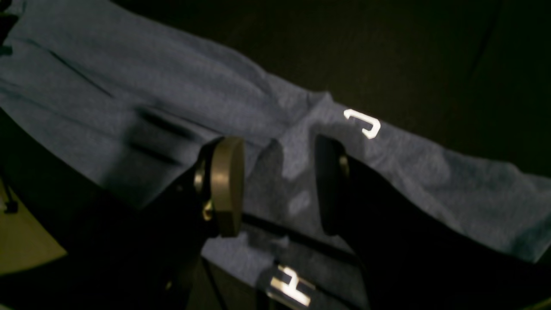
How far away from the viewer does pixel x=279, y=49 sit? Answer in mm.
Approximately 231mm.
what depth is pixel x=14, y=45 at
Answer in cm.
It's roughly 25.4cm from the lens.
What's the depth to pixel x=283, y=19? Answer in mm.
233mm from the camera.
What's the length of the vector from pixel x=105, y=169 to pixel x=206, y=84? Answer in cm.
Somewhere around 13.1cm.
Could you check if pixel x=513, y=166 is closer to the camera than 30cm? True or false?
True
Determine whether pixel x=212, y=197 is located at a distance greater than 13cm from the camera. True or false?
False
